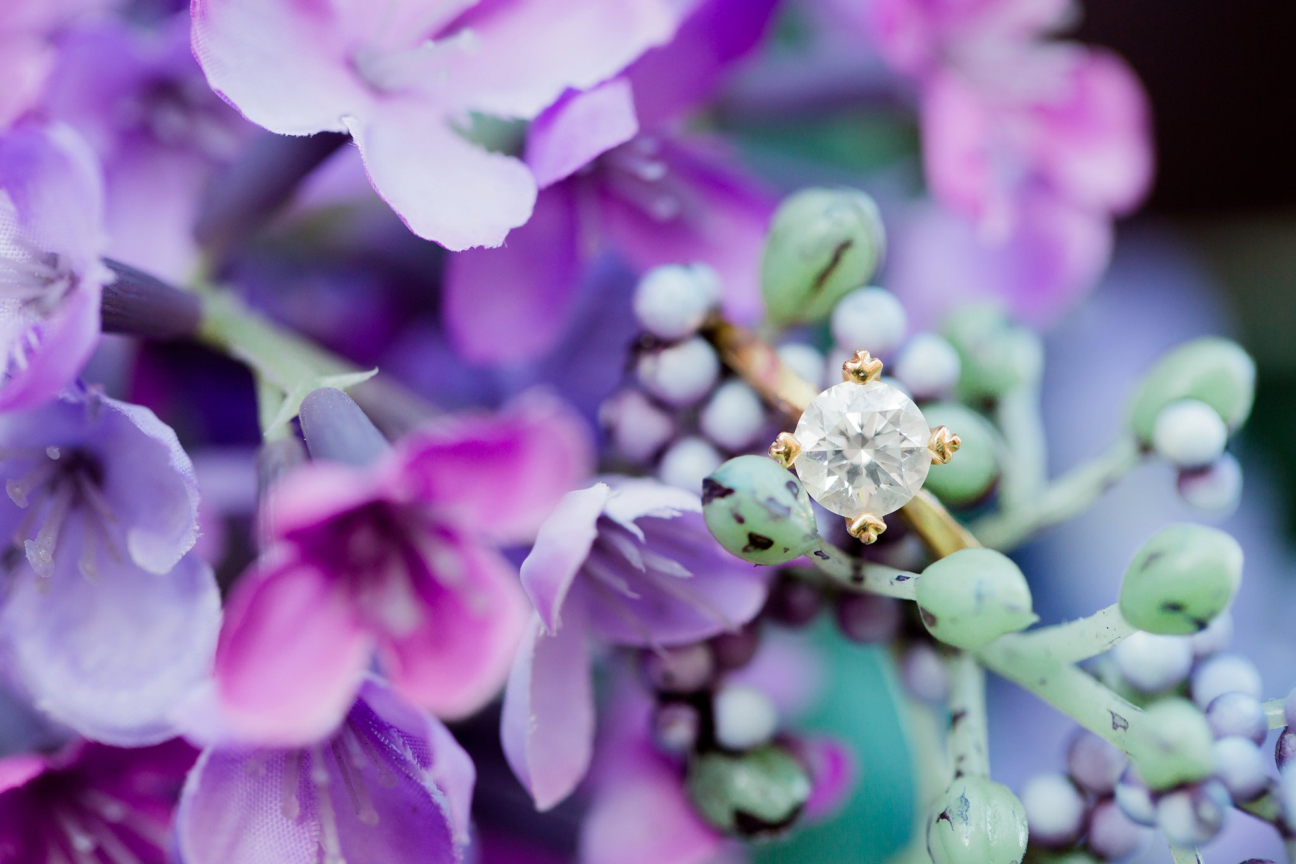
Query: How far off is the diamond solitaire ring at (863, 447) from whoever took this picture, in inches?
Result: 3.4 inches
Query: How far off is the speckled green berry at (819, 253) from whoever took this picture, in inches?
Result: 3.7 inches
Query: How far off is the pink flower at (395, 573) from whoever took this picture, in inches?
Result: 3.6 inches
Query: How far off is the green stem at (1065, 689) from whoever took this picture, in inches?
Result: 3.5 inches
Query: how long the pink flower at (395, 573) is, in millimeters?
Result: 22 millimeters
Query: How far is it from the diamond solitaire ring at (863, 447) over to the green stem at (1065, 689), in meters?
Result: 0.016 meters
